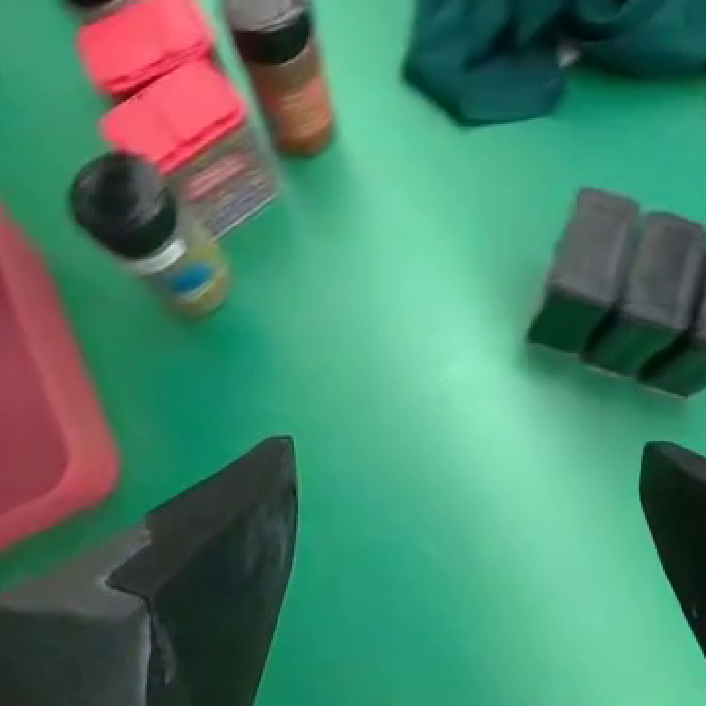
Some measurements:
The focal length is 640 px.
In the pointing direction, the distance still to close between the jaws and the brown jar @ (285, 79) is 27 cm.
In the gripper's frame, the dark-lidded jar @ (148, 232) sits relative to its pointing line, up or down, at 1 cm up.
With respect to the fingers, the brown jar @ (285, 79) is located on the left.
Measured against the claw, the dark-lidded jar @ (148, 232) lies left.
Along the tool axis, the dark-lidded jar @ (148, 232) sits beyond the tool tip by 19 cm.
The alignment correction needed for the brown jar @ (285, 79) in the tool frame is 8 cm left and 8 cm up.
